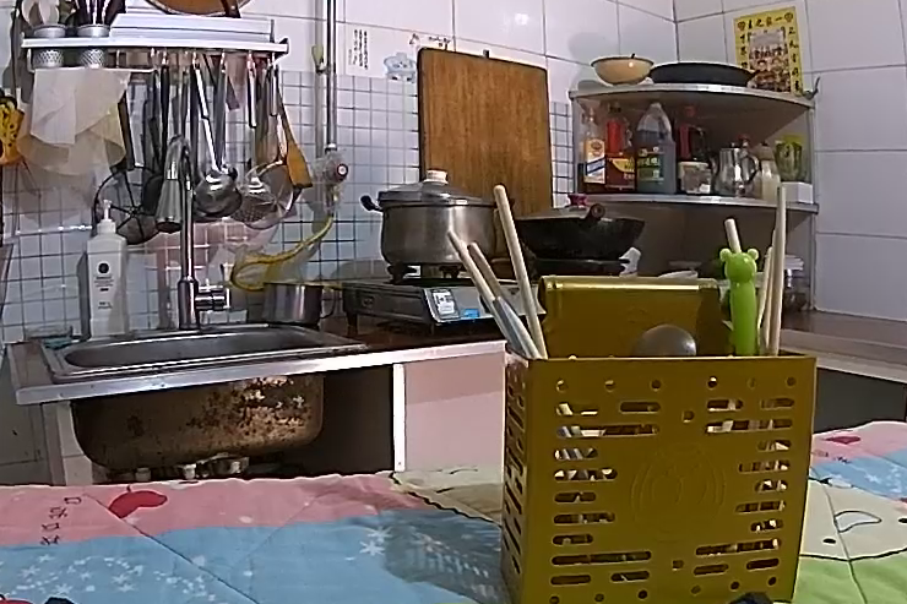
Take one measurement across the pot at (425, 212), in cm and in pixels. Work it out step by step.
Physical size ≈ 24.9 cm
Edge pixels: (380, 244), (493, 203)
Size in pixels = √((493 - 380)² + (244 - 203)²) = 120 px
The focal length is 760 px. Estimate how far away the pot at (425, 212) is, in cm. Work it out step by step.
Distance from the camera = focal length × physical size / size in pixels = 760 × 24.9 / 120 = 157.7 cm
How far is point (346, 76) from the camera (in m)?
1.74
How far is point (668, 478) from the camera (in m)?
0.34
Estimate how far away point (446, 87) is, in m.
1.88
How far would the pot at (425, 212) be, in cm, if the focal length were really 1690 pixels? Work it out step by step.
Distance from the camera = focal length × physical size / size in pixels = 1690 × 24.9 / 120 = 350.7 cm
